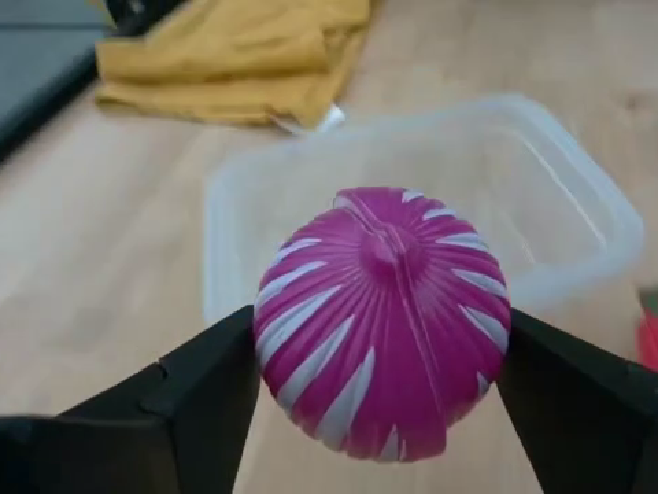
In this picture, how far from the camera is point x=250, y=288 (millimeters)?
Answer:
~245 mm
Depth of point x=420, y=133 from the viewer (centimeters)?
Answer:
~31.0 cm
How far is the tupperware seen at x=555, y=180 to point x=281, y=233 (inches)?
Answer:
~6.5 in
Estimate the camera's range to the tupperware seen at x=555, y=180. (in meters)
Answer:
~0.260 m
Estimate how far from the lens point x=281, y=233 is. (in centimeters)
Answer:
~26.8 cm
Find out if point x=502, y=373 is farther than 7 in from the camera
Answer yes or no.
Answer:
no
